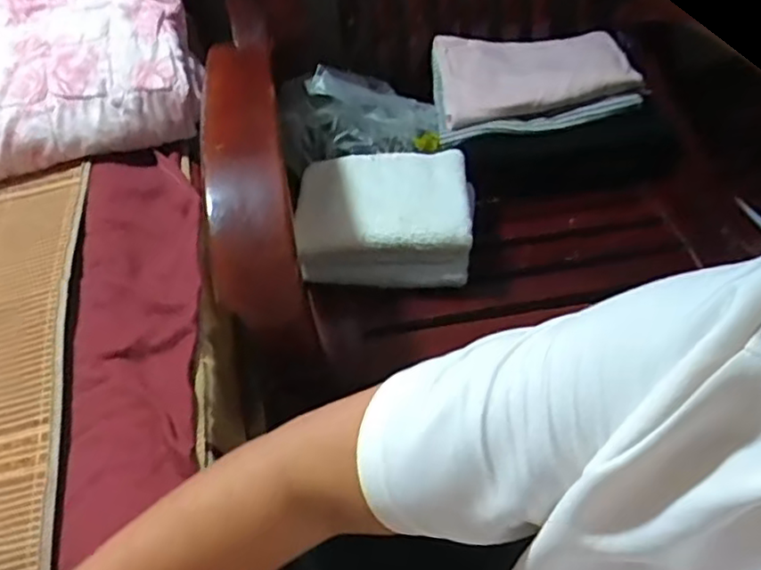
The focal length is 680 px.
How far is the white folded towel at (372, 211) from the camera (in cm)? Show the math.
Endpoints: (294, 219), (472, 219)
Actual size ~ 21.0 cm
Size in the image = 472 - 294 = 178 px
Depth = focal length * actual size / size in the image = 680 * 21.0 / 178 = 80.2 cm
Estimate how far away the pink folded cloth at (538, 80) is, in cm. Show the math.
Endpoints: (434, 101), (640, 73)
Actual size ~ 29.0 cm
Size in the image = sqrt((640 - 434)**2 + (101 - 73)**2) = 208 px
Depth = focal length * actual size / size in the image = 680 * 29.0 / 208 = 94.8 cm
